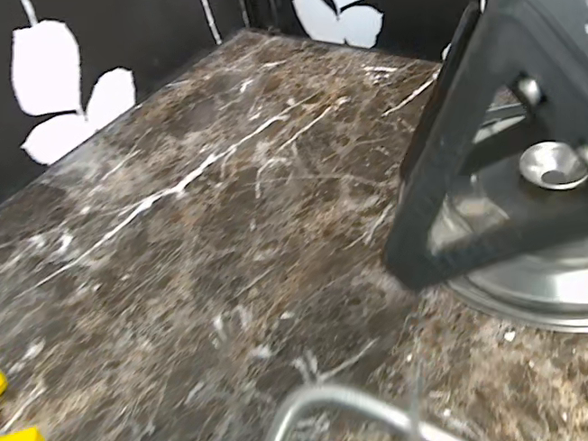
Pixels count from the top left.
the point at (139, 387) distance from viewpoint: 436 mm.
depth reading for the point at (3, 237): 590 mm.
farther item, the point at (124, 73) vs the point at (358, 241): The point at (124, 73).
